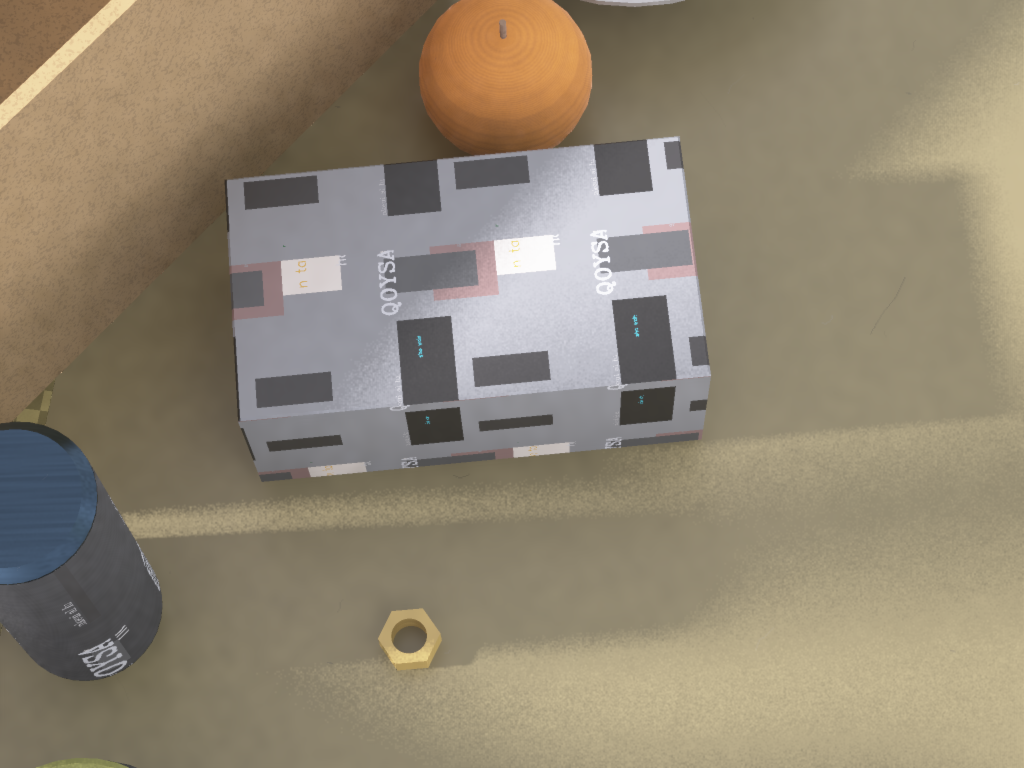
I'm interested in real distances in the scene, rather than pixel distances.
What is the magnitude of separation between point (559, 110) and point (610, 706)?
218 mm

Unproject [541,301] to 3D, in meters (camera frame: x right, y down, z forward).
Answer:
(0.010, -0.029, 0.832)

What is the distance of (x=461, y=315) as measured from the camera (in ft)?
2.727

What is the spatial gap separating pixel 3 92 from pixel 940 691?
42.4cm

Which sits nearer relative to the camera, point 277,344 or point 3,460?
point 3,460

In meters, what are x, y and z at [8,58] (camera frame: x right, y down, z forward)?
(-0.198, -0.128, 0.943)

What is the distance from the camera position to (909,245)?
910 millimetres

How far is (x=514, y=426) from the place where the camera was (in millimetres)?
851

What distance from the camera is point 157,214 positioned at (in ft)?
2.873

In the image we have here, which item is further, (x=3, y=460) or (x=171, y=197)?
(x=171, y=197)

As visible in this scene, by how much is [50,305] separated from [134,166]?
0.061m

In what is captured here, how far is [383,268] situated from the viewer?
0.838 meters

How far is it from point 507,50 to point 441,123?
0.130 ft

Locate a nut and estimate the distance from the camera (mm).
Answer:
[401,622], 855 mm

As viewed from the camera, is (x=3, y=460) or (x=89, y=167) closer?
(x=3, y=460)

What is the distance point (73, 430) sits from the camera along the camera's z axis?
35.11 inches

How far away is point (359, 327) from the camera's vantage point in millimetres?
830

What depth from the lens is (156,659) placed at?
0.860 meters
